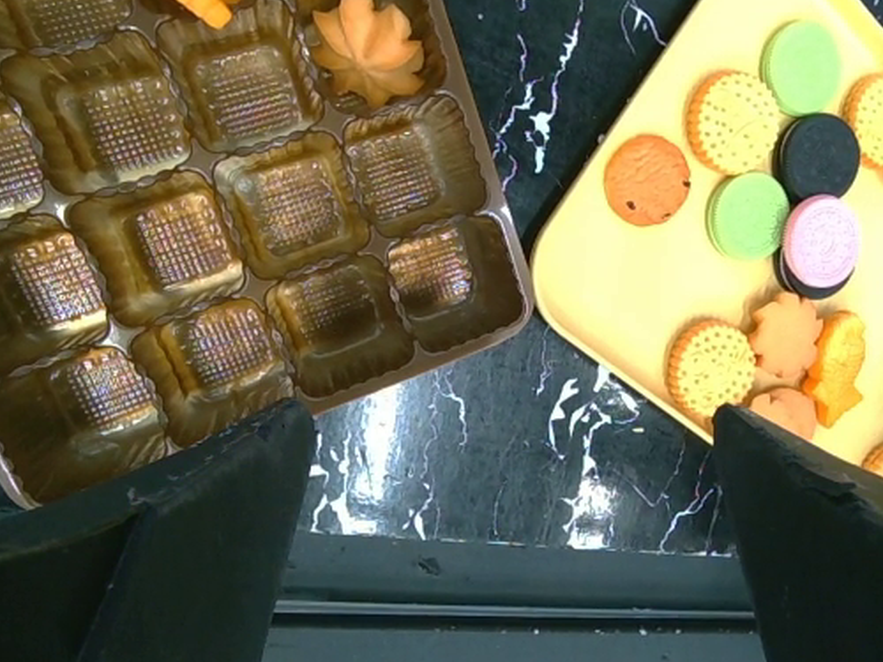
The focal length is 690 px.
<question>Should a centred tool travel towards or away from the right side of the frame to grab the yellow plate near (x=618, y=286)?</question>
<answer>Towards.</answer>
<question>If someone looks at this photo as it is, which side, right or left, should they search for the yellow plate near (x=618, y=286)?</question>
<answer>Right.</answer>
